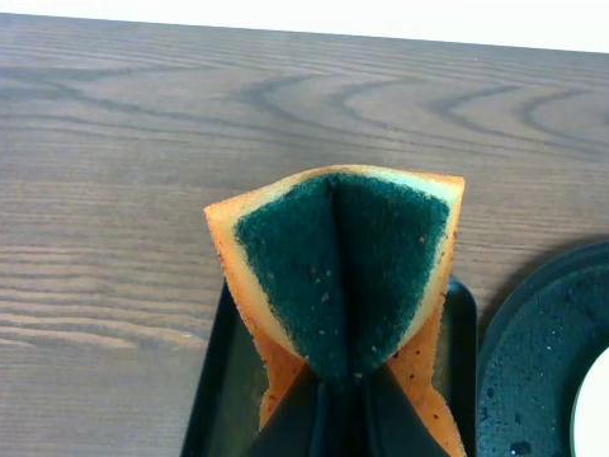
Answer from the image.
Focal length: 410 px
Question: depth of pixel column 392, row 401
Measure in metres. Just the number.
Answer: 0.068

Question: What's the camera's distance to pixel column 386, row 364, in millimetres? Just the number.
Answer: 82

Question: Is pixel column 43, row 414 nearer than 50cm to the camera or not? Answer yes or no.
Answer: Yes

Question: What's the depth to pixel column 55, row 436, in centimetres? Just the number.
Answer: 30.0

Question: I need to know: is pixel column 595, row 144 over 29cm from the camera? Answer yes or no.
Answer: Yes

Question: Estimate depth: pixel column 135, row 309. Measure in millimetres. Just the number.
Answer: 337

